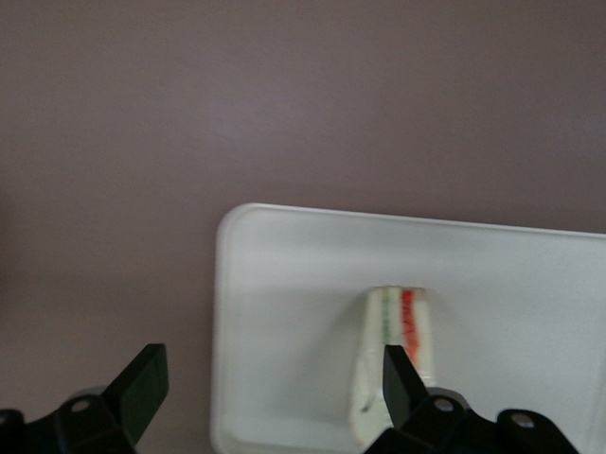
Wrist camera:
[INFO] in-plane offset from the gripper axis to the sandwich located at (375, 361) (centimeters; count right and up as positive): 7.1, -7.7
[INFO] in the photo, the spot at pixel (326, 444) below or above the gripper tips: below
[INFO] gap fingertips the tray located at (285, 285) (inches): 6.9
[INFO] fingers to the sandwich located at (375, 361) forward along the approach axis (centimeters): 12.8
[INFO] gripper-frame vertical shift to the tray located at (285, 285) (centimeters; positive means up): -2.5
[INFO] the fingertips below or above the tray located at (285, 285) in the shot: below
